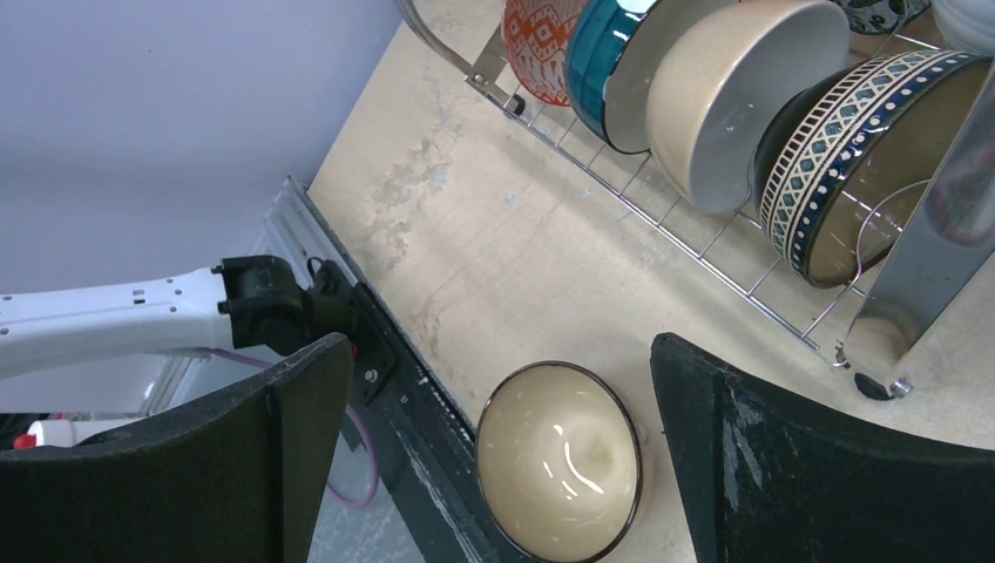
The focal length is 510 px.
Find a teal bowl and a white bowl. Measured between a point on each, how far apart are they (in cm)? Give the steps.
Teal bowl: pixel (627, 32), depth ≈ 26.7 cm
White bowl: pixel (557, 442), depth ≈ 40.6 cm
Gap across the image ≈ 25.9 cm
Depth gap = 40.6 - 26.7 = 13.9 cm
Total distance = sqrt(gap across the image^2 + depth gap^2) = sqrt(25.9^2 + 13.9^2) = 29.4 cm
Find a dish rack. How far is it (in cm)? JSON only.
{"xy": [723, 243], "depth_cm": 35.8}
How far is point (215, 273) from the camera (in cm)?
47.4
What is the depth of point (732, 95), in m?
0.234
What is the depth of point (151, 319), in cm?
43.3
